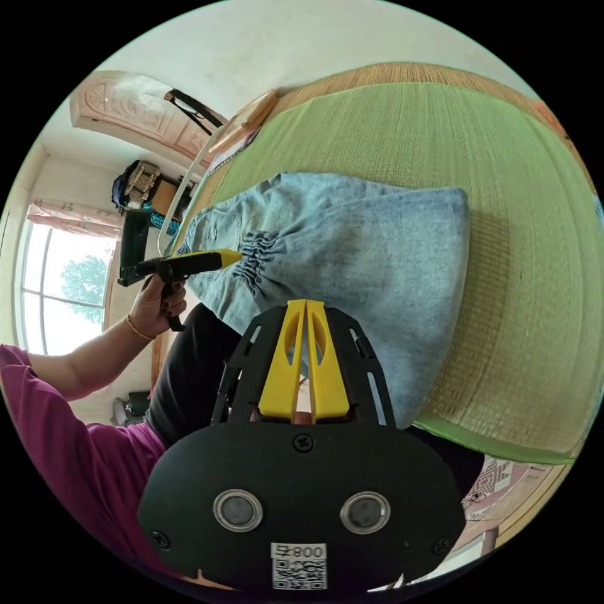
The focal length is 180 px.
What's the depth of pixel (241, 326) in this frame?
31.2 cm.
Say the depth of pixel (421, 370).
Around 15.3 cm.
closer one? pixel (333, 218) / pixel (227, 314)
Looks like pixel (333, 218).
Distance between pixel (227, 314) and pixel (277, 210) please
They're about 23.5 cm apart.
